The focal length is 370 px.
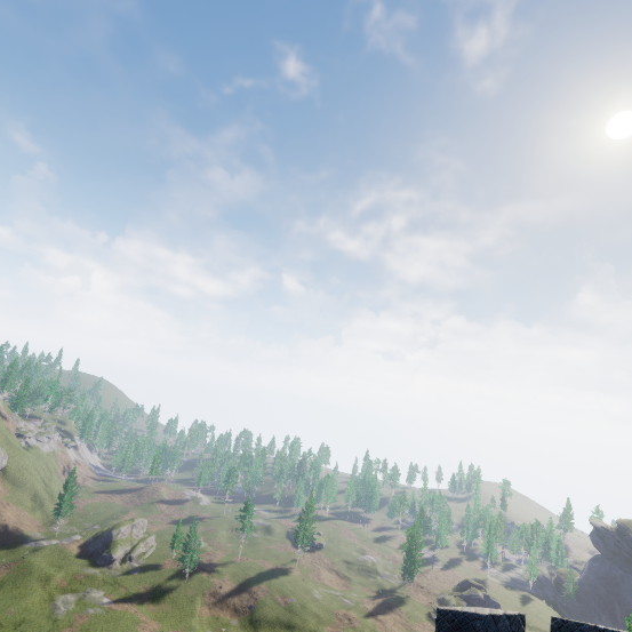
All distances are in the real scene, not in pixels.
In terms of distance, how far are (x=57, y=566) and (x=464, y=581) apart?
80.1 meters

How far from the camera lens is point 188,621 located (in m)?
54.5

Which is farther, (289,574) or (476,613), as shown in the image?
(289,574)

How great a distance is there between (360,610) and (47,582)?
52278 mm

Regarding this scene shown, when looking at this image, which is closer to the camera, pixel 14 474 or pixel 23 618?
pixel 23 618

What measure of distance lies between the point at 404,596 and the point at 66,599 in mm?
61508

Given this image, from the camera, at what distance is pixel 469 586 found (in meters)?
78.0

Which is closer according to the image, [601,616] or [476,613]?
[476,613]

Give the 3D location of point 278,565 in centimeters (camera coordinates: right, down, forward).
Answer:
(-836, 5350, 7575)

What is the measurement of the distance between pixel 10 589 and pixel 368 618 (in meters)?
56.7

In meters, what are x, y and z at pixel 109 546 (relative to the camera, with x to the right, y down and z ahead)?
(-38.16, 42.55, 63.81)

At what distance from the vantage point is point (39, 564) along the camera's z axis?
5689 centimetres

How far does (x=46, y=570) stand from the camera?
55364 mm

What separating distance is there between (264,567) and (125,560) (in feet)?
88.8

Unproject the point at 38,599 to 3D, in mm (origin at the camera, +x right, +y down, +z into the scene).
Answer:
(-40675, 41497, 49998)

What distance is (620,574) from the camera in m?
79.4

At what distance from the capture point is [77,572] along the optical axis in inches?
2279

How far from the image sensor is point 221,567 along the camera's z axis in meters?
69.2

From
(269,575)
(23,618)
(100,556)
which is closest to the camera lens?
(23,618)

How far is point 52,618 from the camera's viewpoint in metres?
46.1

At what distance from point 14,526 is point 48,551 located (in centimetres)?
1134

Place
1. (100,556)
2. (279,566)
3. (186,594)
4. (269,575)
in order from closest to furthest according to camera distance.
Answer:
(186,594) < (100,556) < (269,575) < (279,566)

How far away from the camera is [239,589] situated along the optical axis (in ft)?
213
